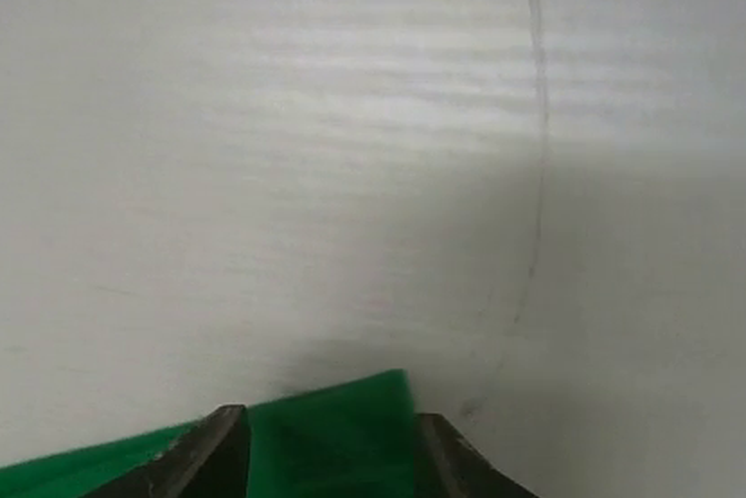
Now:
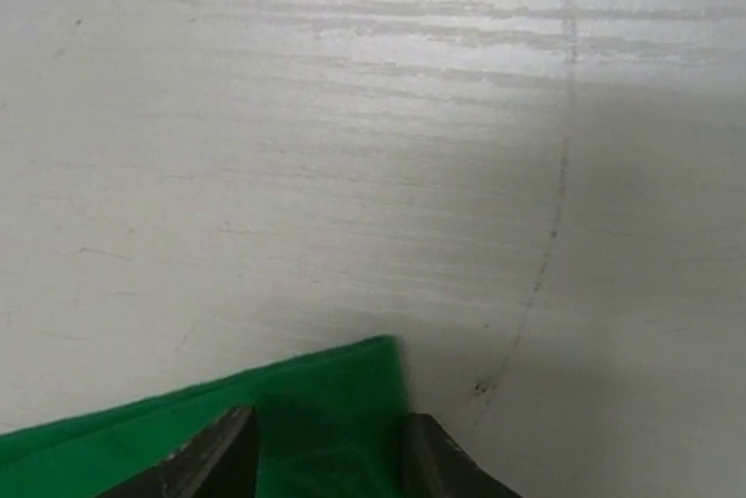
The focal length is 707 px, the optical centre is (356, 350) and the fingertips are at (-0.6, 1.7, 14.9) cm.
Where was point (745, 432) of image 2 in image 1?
[717, 446]
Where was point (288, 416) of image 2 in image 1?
[289, 442]
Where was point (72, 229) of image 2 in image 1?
[77, 263]
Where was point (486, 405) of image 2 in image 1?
[474, 425]
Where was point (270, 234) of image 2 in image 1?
[268, 270]
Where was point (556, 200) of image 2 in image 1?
[533, 241]
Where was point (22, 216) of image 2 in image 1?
[28, 252]
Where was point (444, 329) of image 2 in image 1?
[432, 358]
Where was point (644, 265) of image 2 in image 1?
[615, 297]
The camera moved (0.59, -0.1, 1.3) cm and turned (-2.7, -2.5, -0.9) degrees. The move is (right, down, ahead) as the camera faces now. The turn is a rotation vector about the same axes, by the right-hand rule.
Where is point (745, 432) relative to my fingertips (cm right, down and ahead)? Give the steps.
Same point in image 1: (717, 446)
Lens distortion: small
With the camera's turn undone = (717, 446) rotated by (2.7, 2.5, 0.9) degrees = (753, 420)
Shift in y = 420 - 432 = -12 px
Pixels from centre = 420 - 350 = 70 px
Depth = (focal length * move down - pixels from centre * move ahead) / shift = (707 * (-0.1) - 70 * 1.3) / (-12) = (-70.7 - 91) / (-12) = -161.7 / (-12) = 13.5 cm
Right of the camera = (x - centre x) * depth / focal length = (745 - 356) * 13.5 / 707 = 7.4 cm
Down from the camera = (y - centre y) * depth / focal length = (432 - 350) * 13.5 / 707 = 1.6 cm
From the fingertips = (right, down, depth) - fingertips = (7.4, 1.6, 13.5) - (-0.6, 1.7, 14.9) = (8.0, -0.1, -1.4) cm
Between the fingers? no
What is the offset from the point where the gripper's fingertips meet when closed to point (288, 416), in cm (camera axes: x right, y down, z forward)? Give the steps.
Same point in image 1: (289, 442)
Lens distortion: small
With the camera's turn undone = (289, 442) rotated by (2.7, 2.5, 0.9) degrees = (319, 407)
Shift in x = 319 - 288 = 31 px
Pixels from centre = 319 - 356 = -37 px
Depth = (focal length * move right - pixels from centre * move ahead) / shift = (707 * 0.59 - (-37) * 1.3) / 31 = (417.13 - (-48.1)) / 31 = 465.23 / 31 = 15.0 cm
Right of the camera = (x - centre x) * depth / focal length = (288 - 356) * 15.0 / 707 = -1.4 cm
Down from the camera = (y - centre y) * depth / focal length = (416 - 350) * 15.0 / 707 = 1.4 cm
From the fingertips = (right, down, depth) - fingertips = (-1.4, 1.4, 15.0) - (-0.6, 1.7, 14.9) = (-0.8, -0.3, 0.1) cm
Between the fingers? yes
